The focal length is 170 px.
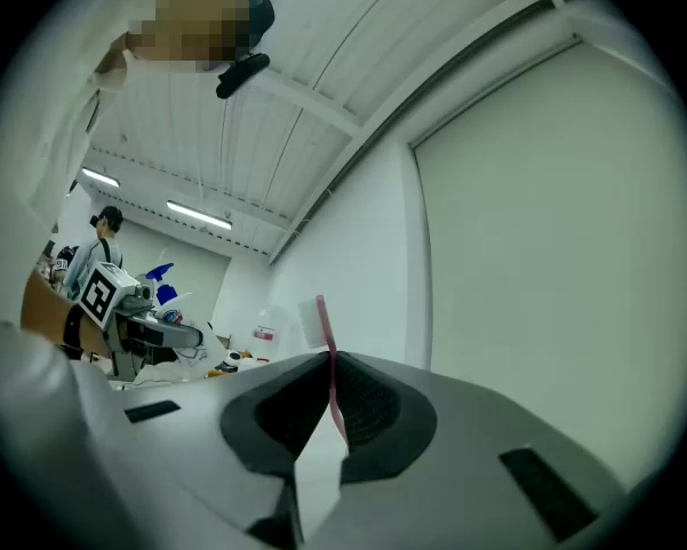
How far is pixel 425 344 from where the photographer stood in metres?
0.623

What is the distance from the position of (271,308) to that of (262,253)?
314.3 centimetres

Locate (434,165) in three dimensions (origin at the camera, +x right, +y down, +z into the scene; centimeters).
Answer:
(56.1, -66.2, 87.7)

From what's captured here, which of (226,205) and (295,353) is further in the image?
(226,205)

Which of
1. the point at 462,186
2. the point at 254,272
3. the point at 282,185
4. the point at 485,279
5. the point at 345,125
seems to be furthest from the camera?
the point at 254,272

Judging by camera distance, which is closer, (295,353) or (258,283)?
(295,353)

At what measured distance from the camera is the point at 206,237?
11.492 feet

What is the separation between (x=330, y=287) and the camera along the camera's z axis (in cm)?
116.8

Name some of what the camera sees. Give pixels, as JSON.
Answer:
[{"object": "thin pink toothbrush", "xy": [325, 319]}]

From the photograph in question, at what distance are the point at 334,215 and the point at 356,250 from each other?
0.703 metres

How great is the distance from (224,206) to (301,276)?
5.867 ft

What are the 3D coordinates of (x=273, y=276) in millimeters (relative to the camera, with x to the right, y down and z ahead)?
(-1576, 30, 3736)

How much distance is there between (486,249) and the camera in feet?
1.773

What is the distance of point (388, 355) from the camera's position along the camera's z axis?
1.969 feet

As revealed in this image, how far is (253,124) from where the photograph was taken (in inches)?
49.04

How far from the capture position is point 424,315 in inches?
25.96

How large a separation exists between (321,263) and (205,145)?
2.064 metres

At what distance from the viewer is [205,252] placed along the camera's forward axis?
3547 millimetres
